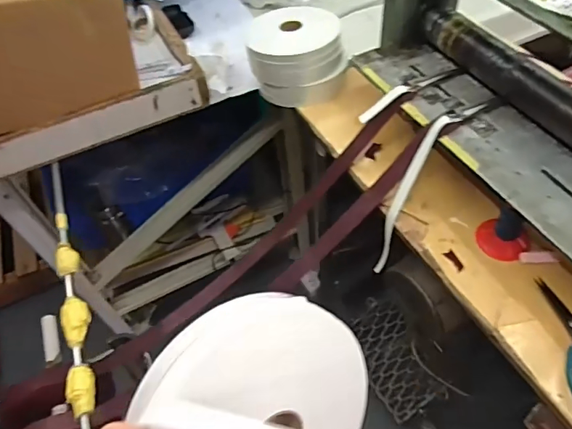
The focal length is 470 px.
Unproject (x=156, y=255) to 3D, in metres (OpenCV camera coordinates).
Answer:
(-0.352, 0.114, 1.309)

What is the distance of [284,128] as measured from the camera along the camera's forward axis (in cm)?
107.0

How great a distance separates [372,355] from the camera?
127.4cm

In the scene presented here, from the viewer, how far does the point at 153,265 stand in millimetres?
1307

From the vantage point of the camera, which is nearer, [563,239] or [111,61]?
[563,239]

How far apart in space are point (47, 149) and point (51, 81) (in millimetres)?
114

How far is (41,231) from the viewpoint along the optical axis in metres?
0.92

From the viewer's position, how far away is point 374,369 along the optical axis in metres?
1.26

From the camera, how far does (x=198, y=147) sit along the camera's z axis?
109.7 cm

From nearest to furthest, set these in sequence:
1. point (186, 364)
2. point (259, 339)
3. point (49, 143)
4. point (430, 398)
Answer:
point (186, 364) → point (259, 339) → point (49, 143) → point (430, 398)

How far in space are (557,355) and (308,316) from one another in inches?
14.38

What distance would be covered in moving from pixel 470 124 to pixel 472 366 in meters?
0.67

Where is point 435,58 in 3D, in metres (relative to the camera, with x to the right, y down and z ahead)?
(0.244, -0.254, 0.752)

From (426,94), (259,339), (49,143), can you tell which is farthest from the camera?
(49,143)

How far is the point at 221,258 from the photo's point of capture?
1278 millimetres

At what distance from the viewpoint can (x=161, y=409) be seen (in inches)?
9.78

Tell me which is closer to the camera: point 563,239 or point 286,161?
point 563,239

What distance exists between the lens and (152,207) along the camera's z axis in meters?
1.18

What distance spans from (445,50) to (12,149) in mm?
694

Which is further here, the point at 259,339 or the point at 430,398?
the point at 430,398

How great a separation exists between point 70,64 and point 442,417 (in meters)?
1.10

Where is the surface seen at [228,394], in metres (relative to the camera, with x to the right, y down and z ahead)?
(-0.033, 0.106, 0.276)

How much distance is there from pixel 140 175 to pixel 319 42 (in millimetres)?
565
